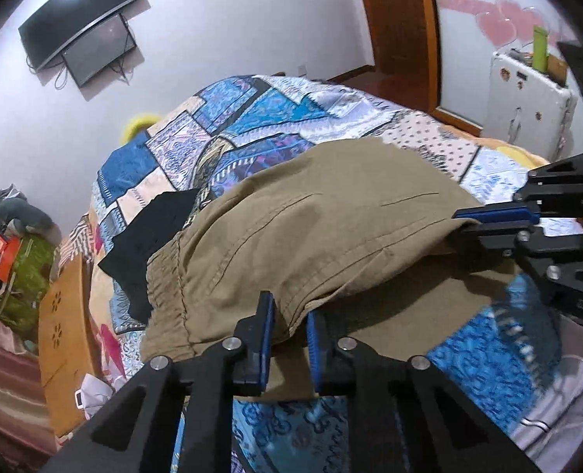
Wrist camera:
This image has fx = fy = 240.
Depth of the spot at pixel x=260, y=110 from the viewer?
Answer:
582 millimetres
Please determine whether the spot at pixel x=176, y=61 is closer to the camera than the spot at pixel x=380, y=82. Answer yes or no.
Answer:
yes
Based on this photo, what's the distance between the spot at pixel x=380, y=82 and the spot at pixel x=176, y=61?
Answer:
1686 millimetres
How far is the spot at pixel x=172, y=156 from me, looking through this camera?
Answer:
594 millimetres
